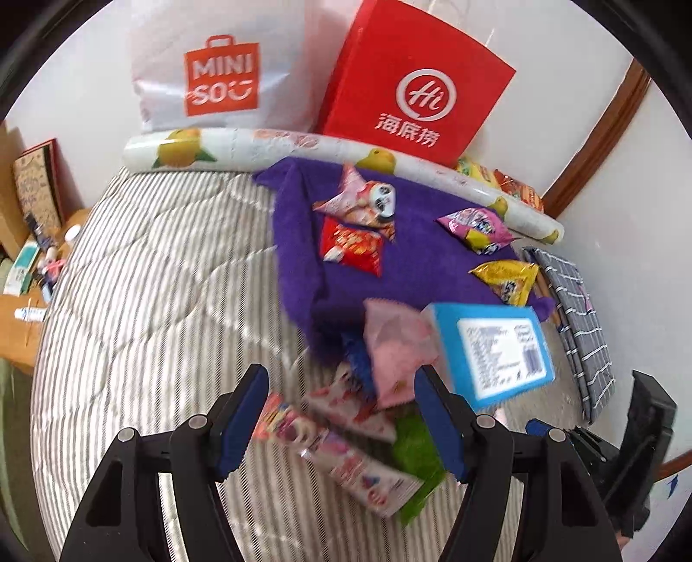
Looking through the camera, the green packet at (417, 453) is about 148 millimetres away.
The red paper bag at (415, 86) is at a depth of 254 millimetres.
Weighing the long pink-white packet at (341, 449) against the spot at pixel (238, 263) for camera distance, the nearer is the long pink-white packet at (341, 449).
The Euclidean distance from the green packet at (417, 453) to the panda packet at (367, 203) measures 232 millimetres.
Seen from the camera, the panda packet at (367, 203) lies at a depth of 262 millimetres.
